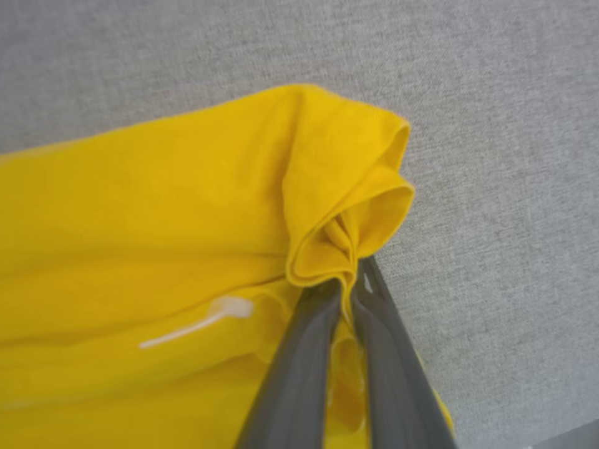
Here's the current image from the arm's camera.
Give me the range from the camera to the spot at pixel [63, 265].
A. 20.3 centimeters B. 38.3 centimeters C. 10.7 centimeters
C
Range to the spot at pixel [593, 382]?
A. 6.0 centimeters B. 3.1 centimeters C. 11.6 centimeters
C
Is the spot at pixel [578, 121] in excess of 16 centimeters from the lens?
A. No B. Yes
A
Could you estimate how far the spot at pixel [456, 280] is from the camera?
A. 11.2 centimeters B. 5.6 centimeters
A
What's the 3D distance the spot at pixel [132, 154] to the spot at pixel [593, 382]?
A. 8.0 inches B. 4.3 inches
A
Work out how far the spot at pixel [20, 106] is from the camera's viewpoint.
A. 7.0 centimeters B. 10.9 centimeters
B
